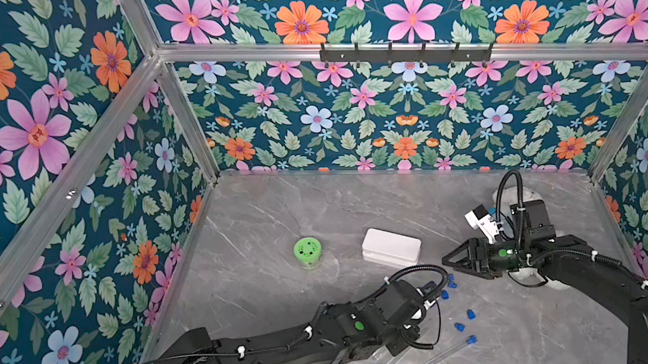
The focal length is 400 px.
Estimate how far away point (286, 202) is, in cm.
116.3
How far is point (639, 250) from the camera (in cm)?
108.3
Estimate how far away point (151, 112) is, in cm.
97.1
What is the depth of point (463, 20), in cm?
90.9
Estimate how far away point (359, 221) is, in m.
1.12
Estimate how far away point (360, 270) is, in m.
1.01
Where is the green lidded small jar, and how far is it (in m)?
(307, 250), 0.993 m
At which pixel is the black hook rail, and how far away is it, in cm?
(456, 53), 93.4 cm
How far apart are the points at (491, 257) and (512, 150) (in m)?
0.52
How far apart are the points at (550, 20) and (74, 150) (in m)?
1.00
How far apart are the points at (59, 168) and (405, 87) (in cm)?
75.5
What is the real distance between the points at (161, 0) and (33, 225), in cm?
54.4
